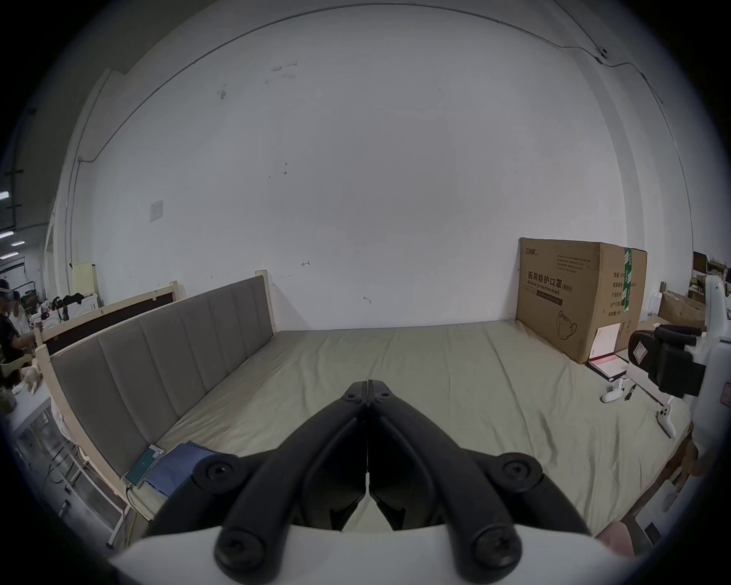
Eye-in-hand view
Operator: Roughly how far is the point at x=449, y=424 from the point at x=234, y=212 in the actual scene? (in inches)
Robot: roughly 58.5 in
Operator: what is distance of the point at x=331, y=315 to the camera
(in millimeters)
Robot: roughly 1220 mm
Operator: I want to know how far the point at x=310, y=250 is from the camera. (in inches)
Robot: roughly 45.3 in
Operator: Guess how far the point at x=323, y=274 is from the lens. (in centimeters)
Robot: roughly 117.4 cm
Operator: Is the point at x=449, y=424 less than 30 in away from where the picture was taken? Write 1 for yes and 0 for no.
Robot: 1
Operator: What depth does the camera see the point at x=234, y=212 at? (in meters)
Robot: roughly 1.124 m
